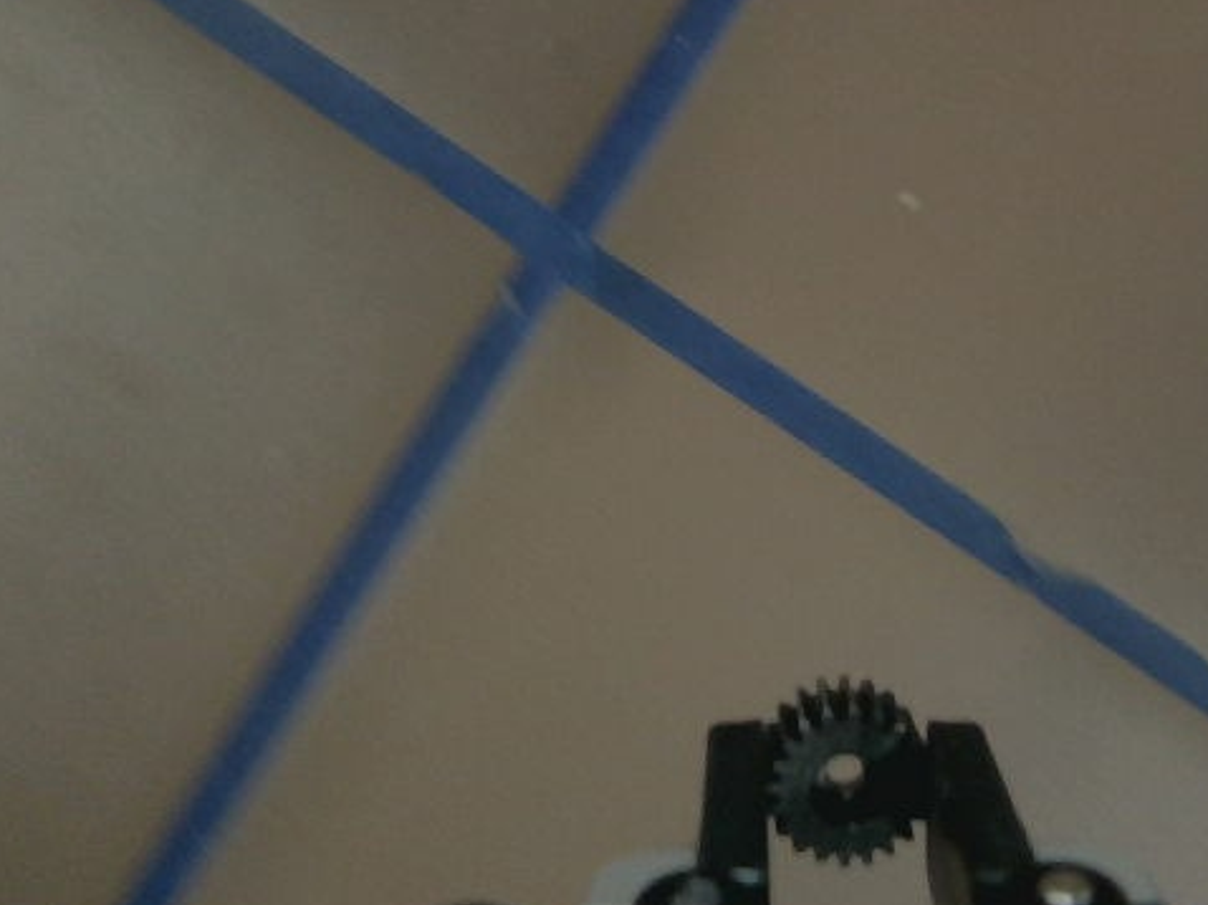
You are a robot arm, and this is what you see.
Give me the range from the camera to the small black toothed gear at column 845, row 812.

It's about 14.8 cm away.

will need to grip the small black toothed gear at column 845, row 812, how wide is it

Approximately 1.9 cm.

